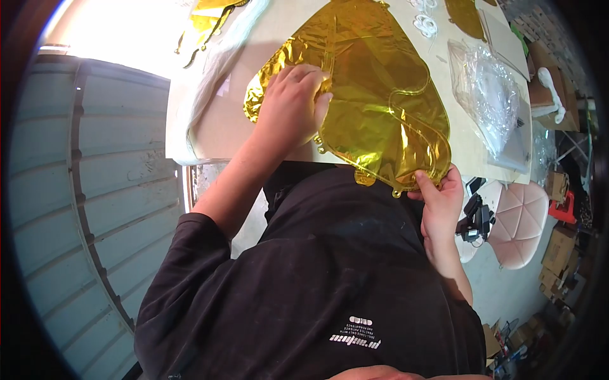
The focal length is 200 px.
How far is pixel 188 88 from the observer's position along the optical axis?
346mm

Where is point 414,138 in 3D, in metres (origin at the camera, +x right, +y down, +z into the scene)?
(0.191, -0.081, 0.304)

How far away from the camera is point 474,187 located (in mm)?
845

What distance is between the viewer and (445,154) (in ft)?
0.90

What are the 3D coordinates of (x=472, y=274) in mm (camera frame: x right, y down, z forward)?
(1386, 762, 1053)

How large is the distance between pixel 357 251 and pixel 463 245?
769 millimetres

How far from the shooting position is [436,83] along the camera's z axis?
283 millimetres

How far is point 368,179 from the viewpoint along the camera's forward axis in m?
0.34

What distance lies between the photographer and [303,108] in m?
0.26

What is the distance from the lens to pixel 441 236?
0.26m

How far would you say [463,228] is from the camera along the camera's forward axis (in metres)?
0.63

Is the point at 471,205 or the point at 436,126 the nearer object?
the point at 436,126

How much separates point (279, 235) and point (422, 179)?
0.850ft

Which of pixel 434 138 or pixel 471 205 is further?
pixel 471 205

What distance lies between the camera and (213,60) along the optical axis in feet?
1.03

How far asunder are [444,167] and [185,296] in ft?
1.38

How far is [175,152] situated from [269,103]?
285mm

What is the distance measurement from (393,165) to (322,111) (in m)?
0.15

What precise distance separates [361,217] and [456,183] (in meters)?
0.18

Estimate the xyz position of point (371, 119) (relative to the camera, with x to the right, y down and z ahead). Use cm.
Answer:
(11.2, -11.3, 31.9)
